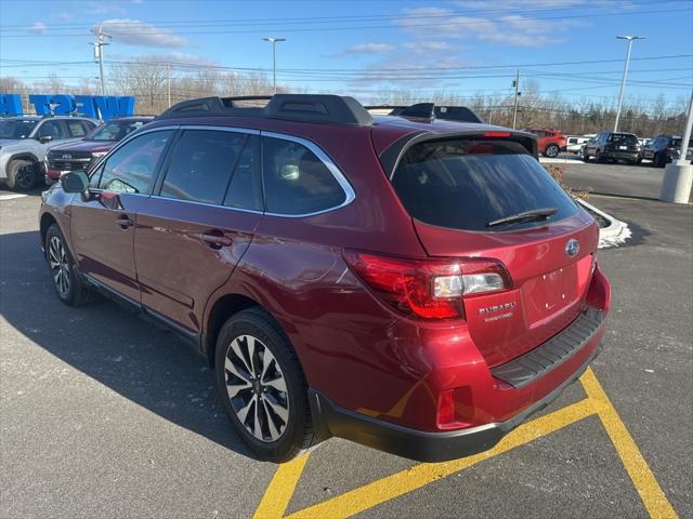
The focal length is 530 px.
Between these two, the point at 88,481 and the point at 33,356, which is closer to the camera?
the point at 88,481

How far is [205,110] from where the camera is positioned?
3.48 m

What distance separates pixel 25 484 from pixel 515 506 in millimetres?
2451

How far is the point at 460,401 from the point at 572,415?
164cm

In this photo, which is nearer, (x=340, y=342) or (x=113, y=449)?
(x=340, y=342)

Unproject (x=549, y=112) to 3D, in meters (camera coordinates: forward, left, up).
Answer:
(69.25, -26.77, 19.34)

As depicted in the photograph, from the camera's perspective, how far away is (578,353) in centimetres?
268

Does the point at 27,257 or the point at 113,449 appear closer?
the point at 113,449

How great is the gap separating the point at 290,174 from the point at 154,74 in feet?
238

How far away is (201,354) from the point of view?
10.8 ft

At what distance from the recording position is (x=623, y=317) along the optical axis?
511 cm

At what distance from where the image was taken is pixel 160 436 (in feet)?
10.1

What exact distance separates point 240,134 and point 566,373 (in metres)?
2.18

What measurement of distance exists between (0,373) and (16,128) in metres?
12.2

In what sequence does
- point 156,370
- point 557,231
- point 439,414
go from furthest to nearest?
1. point 156,370
2. point 557,231
3. point 439,414

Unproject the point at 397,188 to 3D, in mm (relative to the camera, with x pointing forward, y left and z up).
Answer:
(2291, -224, 309)

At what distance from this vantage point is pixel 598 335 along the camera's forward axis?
9.51 feet

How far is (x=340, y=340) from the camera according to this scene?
7.48ft

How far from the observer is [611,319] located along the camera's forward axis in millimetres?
5035

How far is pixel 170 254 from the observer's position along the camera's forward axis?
3.32 meters

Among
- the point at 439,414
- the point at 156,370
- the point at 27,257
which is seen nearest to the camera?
the point at 439,414

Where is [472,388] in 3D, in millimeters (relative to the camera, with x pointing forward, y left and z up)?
(2137, -513, -526)

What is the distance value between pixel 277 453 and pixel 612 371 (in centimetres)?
269
